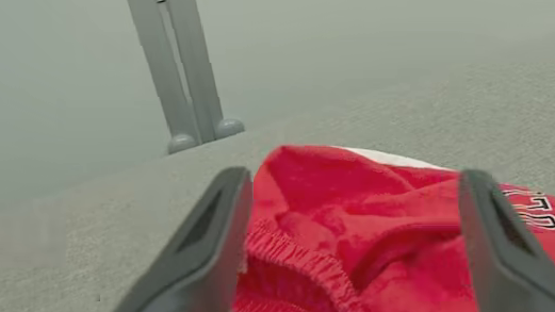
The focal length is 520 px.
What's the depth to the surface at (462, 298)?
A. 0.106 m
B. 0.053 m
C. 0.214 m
C.
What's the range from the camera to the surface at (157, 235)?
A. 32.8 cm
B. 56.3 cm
A.
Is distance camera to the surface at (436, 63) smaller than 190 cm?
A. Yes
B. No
A.
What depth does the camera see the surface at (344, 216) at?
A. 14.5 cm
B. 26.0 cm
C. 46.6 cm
B.
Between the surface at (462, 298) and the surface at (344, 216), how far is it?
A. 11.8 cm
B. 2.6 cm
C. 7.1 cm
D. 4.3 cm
C.
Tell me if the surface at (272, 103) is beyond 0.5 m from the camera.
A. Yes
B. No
A.
